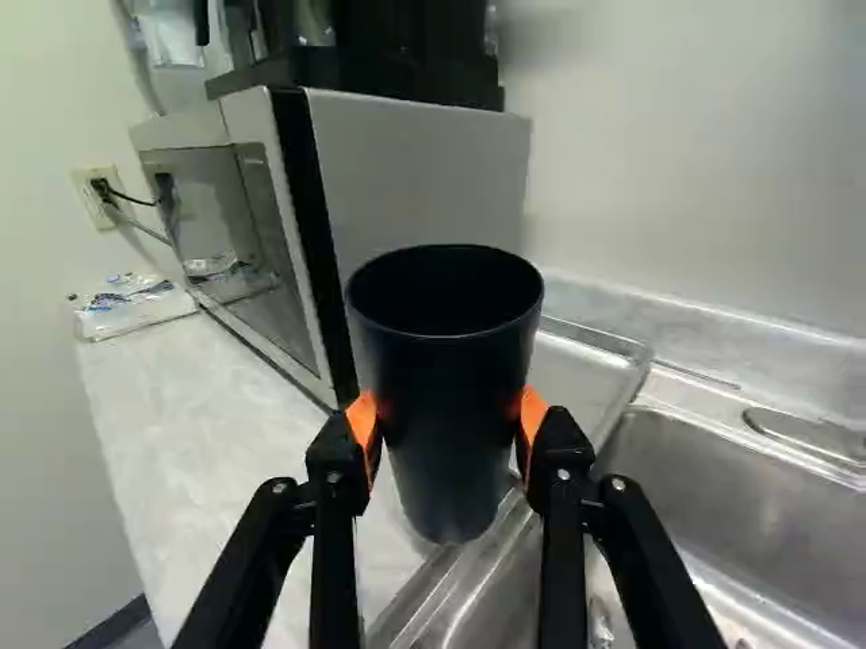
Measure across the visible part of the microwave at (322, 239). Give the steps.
True size ≈ 29.3 cm
Endpoints: (312, 395), (333, 93)
Size in pixels = √((333 - 312)² + (395 - 93)²) = 303 px
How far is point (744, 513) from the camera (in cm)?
36.3
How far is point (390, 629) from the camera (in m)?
0.214
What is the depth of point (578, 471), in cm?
12.5
